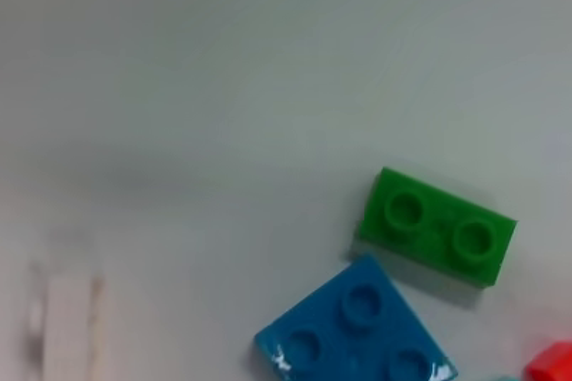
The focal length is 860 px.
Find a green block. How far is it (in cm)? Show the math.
Position in the image: (451, 235)
Endpoints: (369, 202), (504, 254)
Size in pixels = sqrt((504 - 369)^2 + (254 - 202)^2) = 145 px
Real size ≈ 3.0 cm
Depth = focal length * real size / size in pixels = 860 * 3.0 / 145 = 17.8 cm
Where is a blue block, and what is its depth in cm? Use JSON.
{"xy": [350, 351], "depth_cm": 18.1}
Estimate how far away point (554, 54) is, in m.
0.20
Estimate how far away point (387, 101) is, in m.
0.20
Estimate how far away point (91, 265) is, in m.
0.20
